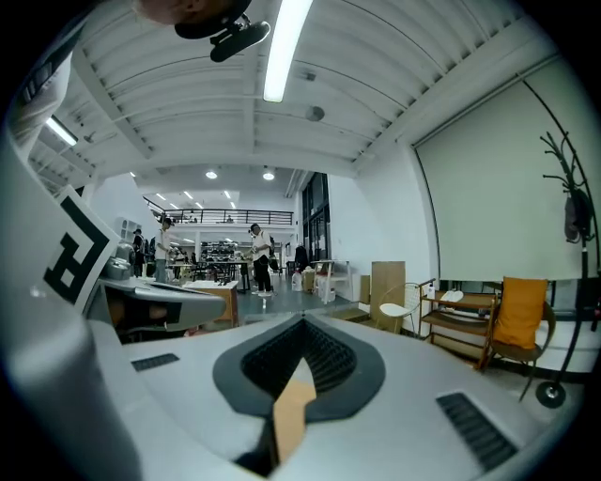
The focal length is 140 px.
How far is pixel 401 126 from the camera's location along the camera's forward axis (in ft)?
4.51

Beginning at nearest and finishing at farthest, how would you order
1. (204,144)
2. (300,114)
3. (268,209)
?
(300,114), (204,144), (268,209)

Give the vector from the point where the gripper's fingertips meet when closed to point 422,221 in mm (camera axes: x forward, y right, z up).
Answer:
(1286, 1429, 323)

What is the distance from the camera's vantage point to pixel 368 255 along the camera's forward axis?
2355 mm

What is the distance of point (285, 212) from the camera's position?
4.81 m

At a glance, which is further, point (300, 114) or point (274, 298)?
point (274, 298)

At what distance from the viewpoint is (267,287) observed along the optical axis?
310.3 centimetres

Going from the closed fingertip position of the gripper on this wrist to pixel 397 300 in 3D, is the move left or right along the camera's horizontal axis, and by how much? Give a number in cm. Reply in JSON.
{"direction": "right", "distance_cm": 129.6}

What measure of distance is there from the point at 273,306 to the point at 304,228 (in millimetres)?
3169

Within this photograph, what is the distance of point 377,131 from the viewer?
172.1cm

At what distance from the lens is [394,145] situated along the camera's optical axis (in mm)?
1660

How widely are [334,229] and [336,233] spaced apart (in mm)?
161

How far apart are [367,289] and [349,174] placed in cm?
220.0

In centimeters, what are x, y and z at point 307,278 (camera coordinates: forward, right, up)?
(342.4, 11.7, -85.2)

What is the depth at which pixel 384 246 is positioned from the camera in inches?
78.94

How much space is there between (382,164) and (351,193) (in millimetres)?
950

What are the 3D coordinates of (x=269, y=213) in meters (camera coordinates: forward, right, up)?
(4.666, -1.139, 1.018)

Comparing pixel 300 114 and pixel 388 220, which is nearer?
pixel 300 114

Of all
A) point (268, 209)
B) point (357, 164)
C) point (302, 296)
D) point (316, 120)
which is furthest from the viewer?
point (268, 209)

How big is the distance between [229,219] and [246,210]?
63.2cm

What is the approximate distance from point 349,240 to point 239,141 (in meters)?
2.76

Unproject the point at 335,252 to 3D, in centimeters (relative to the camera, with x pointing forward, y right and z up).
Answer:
(347.3, 81.9, -20.9)

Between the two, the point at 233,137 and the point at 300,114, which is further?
the point at 233,137

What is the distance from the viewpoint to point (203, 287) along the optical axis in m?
1.43

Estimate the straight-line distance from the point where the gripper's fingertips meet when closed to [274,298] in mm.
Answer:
2981

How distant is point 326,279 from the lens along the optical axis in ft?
8.47

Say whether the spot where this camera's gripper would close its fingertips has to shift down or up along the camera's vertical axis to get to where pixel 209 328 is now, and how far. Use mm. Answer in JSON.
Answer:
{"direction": "down", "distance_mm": 1111}
